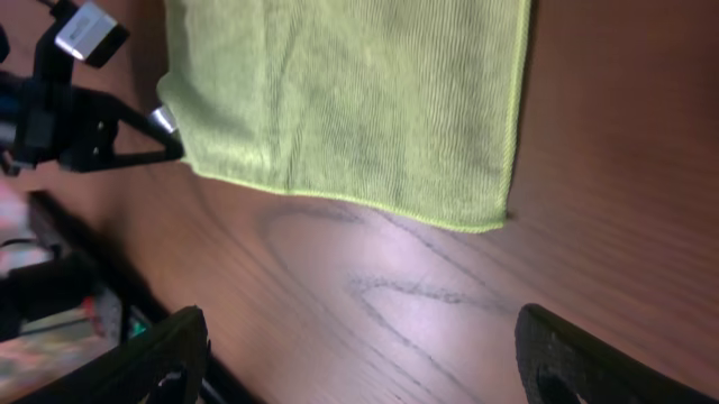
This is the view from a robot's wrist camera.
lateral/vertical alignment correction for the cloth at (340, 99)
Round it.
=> left 0.01 meters, then up 0.03 meters
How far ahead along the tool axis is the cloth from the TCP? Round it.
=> 0.17 meters
